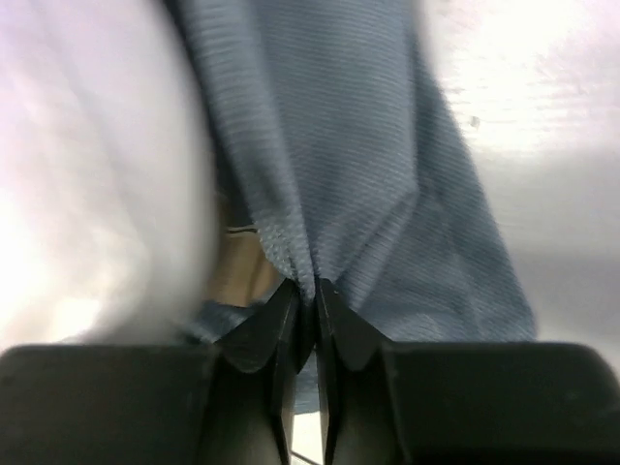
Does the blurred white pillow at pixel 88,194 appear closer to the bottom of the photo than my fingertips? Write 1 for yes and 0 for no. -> 0.
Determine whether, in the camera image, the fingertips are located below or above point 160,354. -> Above.
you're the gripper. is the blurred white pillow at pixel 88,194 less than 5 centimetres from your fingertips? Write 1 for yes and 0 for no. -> 0
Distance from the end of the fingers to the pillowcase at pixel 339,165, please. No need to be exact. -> 5 centimetres.
